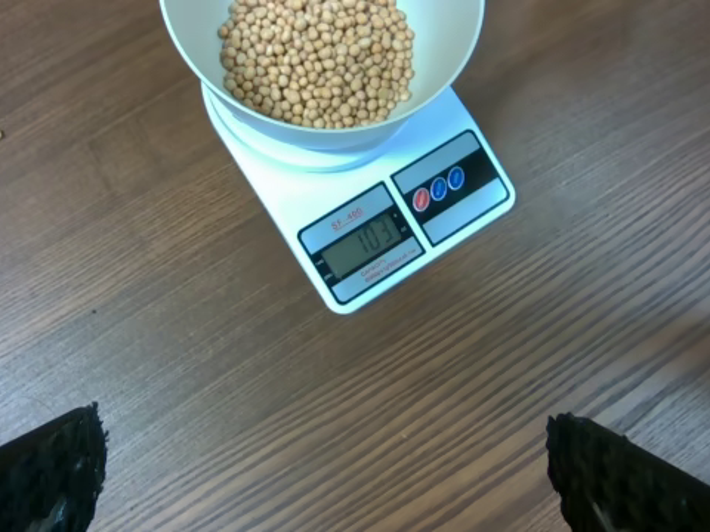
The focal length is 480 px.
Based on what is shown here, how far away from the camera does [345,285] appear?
0.309m

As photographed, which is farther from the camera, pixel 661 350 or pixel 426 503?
pixel 661 350

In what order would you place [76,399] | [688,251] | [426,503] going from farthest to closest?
[688,251] → [426,503] → [76,399]

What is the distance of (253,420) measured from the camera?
0.308 metres

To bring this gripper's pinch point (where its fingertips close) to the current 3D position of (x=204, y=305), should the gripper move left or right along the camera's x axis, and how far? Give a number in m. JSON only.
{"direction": "left", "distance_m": 0.095}

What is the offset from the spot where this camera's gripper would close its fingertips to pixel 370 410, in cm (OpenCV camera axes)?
(1.4, 6.2, 22.4)

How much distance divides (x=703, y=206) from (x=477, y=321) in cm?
20.3

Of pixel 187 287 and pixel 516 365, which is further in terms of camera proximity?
pixel 516 365

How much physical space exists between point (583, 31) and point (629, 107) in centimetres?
6.9

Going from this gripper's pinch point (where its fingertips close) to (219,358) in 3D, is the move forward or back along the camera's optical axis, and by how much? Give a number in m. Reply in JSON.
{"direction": "forward", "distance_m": 0.215}

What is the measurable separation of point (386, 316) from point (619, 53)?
279mm

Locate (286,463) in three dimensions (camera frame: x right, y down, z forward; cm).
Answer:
(-4.5, 12.7, 30.8)

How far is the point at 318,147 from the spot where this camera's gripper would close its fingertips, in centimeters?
19.9

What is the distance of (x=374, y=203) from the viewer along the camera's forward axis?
12.41 inches

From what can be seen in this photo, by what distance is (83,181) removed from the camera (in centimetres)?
31.4

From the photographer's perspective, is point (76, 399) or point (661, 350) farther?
point (661, 350)

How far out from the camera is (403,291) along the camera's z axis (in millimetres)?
333

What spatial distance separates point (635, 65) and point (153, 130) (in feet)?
1.211

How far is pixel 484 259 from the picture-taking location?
0.344 m

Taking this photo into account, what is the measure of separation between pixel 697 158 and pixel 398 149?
24.3cm

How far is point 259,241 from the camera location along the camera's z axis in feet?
1.063

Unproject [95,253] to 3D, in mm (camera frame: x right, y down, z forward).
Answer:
(-171, -8, 309)

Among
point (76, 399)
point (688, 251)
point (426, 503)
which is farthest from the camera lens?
point (688, 251)

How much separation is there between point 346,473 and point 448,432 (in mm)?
73

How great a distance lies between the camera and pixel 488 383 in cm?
33.2

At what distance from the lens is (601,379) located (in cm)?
34.4

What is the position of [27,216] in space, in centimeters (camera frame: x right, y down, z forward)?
(-21.5, -3.3, 30.6)
